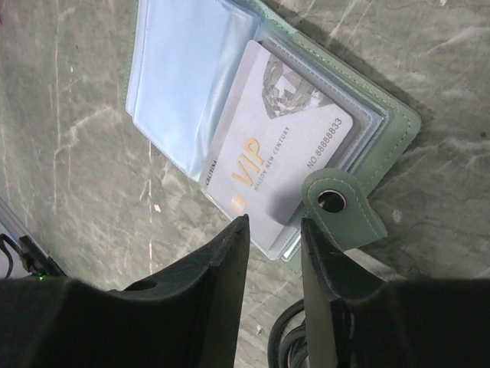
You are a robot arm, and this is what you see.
Question: Ignoring left-right and up-down, how far ahead of the fingers along the tool axis is the card holder at column 193, row 34 in centimetres? Tell me briefly.
Answer: 6.7 centimetres or so.

Question: The gripper needs to line up with the card holder at column 193, row 34; what side-to-side move does that take in centimetres? Tell me briefly.
Answer: About 3.7 centimetres to the left.

